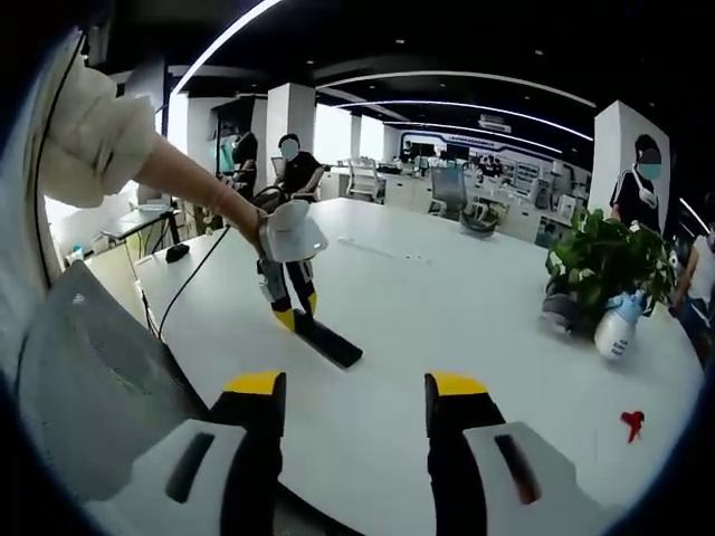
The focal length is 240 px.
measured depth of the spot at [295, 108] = 3.7 m.
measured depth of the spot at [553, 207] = 2.4 m.
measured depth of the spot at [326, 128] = 4.9 m.
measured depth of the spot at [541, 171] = 3.8 m.
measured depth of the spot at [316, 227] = 0.3 m.
